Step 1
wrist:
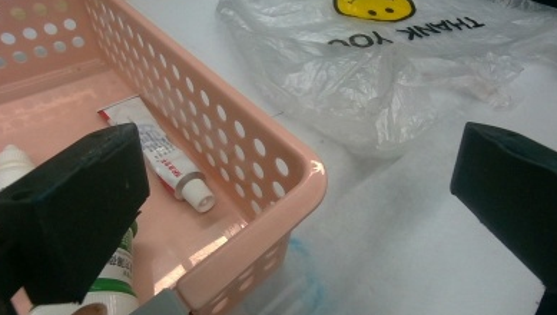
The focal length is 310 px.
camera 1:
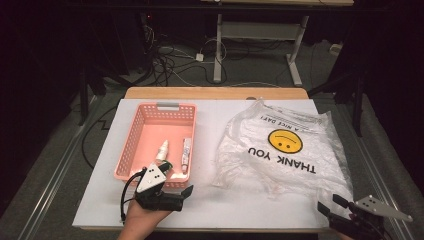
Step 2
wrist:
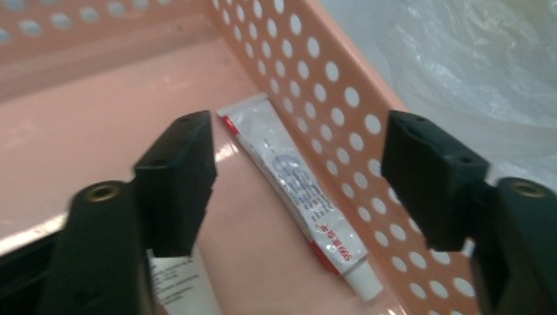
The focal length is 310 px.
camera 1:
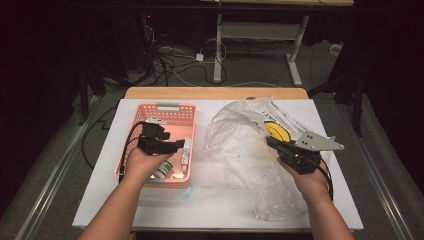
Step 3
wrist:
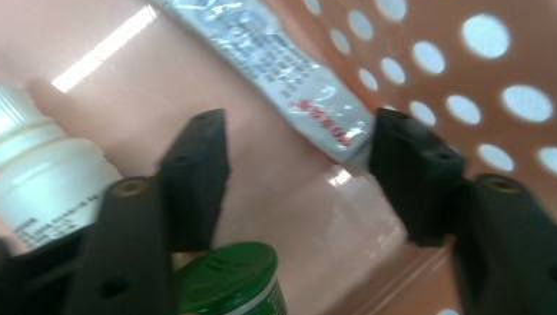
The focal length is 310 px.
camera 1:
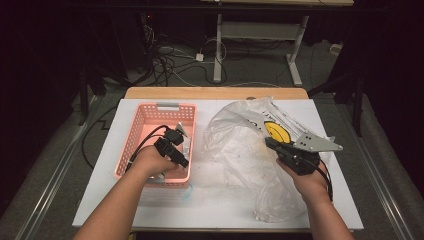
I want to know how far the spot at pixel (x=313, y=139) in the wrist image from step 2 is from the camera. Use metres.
0.174 m from the camera.
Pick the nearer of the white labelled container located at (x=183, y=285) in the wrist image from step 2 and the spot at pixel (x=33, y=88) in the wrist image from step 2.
That's the white labelled container located at (x=183, y=285) in the wrist image from step 2.
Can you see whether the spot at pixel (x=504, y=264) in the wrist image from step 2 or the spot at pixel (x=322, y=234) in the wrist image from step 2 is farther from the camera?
The spot at pixel (x=322, y=234) in the wrist image from step 2 is further away.
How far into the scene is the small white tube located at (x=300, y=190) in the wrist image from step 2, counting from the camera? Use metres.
Approximately 0.168 m.
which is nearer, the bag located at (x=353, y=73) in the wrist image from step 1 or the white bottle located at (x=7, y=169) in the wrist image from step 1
The closer one is the white bottle.
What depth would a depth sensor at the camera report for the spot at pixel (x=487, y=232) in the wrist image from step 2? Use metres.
That's 0.071 m.
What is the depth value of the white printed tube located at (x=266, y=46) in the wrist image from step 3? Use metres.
I'd estimate 0.099 m.
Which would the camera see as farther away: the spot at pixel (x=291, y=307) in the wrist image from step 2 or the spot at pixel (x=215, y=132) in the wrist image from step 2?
Probably the spot at pixel (x=215, y=132) in the wrist image from step 2.
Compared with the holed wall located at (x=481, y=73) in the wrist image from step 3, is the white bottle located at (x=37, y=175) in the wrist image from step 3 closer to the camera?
no
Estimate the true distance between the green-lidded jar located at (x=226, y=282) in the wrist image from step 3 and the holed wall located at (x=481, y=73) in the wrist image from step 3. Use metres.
They're about 0.081 m apart.
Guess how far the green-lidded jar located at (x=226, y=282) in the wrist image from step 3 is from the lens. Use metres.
The green-lidded jar located at (x=226, y=282) in the wrist image from step 3 sits about 0.088 m away.
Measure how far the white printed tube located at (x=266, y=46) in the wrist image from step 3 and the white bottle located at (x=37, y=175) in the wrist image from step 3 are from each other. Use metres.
About 0.075 m apart.
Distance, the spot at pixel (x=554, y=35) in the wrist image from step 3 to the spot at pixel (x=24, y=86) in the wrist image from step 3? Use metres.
Roughly 0.140 m in a straight line.
